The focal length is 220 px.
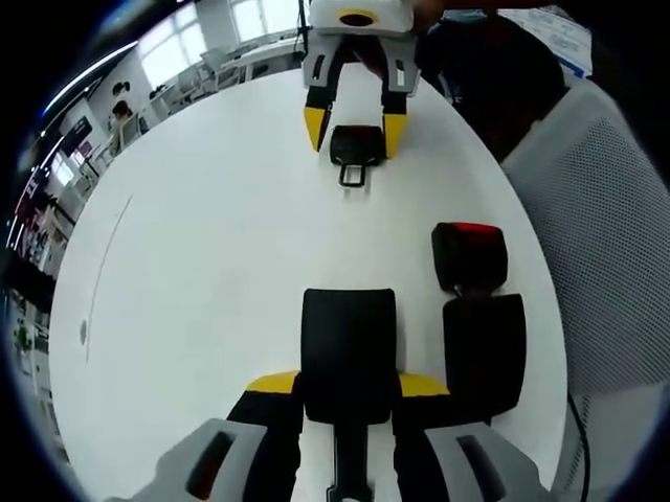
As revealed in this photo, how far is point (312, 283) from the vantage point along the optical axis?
0.160 m

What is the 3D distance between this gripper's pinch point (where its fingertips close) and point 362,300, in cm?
4.1

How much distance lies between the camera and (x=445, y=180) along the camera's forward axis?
0.196 metres

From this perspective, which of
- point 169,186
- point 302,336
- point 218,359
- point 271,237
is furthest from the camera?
point 169,186

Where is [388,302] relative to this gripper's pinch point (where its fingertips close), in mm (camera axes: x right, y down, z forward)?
(20, -40, 0)

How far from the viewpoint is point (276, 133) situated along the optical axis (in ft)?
0.809

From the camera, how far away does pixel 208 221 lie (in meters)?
0.193

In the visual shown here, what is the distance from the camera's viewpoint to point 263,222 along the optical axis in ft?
0.609

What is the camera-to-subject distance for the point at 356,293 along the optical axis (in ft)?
0.389

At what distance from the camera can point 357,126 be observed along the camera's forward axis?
197mm

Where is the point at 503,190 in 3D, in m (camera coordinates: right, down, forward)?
(0.173, -0.084, 0.190)

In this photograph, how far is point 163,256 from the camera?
18.1cm

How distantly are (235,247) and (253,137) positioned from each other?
178 millimetres

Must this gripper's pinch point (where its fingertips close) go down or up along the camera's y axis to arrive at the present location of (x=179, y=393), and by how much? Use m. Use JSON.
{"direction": "down", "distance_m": 0.049}

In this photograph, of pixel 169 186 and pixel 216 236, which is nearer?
pixel 216 236

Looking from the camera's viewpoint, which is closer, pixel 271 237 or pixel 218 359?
pixel 218 359

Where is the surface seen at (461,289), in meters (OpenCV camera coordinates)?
(0.075, 0.014, 0.131)

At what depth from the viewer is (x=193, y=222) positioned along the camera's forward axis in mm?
195

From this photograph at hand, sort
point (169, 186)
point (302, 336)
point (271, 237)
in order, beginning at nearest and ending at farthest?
point (302, 336) < point (271, 237) < point (169, 186)

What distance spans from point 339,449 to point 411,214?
0.584 ft

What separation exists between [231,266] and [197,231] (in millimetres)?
68

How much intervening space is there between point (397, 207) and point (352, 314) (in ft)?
0.363

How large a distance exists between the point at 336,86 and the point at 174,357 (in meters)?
0.294

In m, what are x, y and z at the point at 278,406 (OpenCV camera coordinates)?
(-0.026, 0.054, 0.072)

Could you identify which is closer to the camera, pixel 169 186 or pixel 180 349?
pixel 180 349

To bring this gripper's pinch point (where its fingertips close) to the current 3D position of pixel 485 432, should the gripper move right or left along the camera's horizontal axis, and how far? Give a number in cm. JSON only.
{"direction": "right", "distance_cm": 4.1}

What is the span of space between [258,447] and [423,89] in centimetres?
49.2
